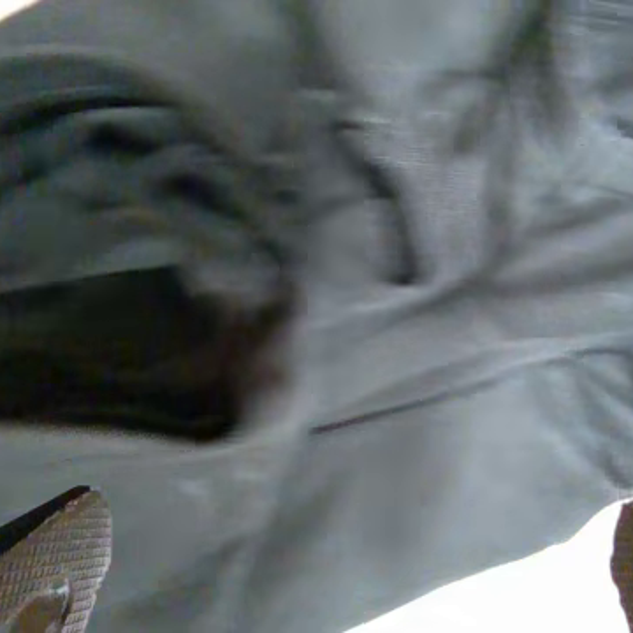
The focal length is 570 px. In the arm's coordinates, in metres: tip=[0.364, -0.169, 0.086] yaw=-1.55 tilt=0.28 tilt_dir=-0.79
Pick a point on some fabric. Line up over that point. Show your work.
Fabric: at (581, 190)
Going straight down, the gripper lands at: (307, 362)
Gap right in the picture ≈ 0.076 m
Gap up in the picture ≈ 0.051 m
Picture right, in the arm's axes = (cos(yaw), sin(yaw)) = (cos(-1.55), sin(-1.55)) = (0.021, -1.000)
Picture up, in the arm's axes = (-sin(yaw), cos(yaw)) = (1.000, 0.021)
Move = gap right · picture right + gap up · picture up = 0.076 · (0.021, -1.000) + 0.051 · (1.000, 0.021) = (0.053, -0.075) m
Goal = tip + move = (0.364, -0.169) + (0.053, -0.075) = (0.417, -0.244) m
Distance to move = √(0.053² + (-0.075)²) = 0.092 m
Lined up to begin with (within 0.02 m)? 0.092 ≥ 0.02, so no
